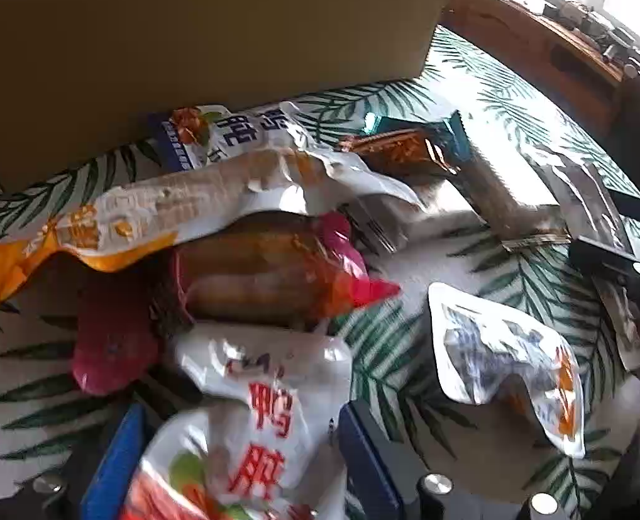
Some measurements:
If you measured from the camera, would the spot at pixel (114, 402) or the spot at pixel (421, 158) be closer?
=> spot at pixel (114, 402)
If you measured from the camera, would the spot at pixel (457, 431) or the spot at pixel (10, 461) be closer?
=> spot at pixel (10, 461)
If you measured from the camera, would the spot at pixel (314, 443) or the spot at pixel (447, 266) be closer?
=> spot at pixel (314, 443)
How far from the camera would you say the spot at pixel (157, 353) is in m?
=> 0.108
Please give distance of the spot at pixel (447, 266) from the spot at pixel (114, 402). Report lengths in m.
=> 0.150
